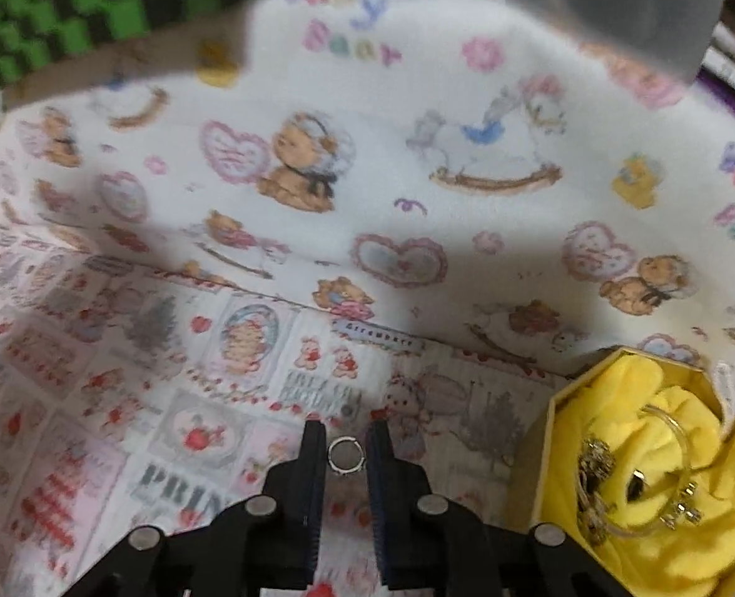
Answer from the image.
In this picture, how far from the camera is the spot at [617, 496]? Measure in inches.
Approximately 4.4in
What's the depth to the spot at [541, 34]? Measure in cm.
Approximately 7.4cm
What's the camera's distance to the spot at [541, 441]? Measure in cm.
Approximately 11.7cm
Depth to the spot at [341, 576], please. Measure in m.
Approximately 0.111m
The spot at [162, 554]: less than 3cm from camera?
No
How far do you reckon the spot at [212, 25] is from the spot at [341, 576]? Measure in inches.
Approximately 7.5in
